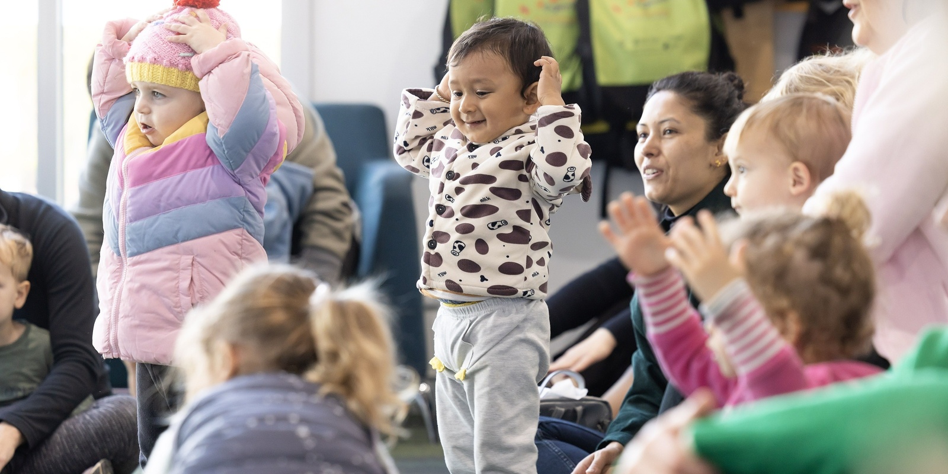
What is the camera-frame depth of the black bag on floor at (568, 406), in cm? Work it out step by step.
Edge pixels: (538, 389), (612, 410)
Real span across the line of sight ≈ 13.1 cm
Span in the image = √((612 − 538)² + (410 − 389)²) = 77 px
Focal length ≈ 2700 px
Depth = focal length × real span / span in the image = 2700 × 13.1 / 77 = 459.4 cm
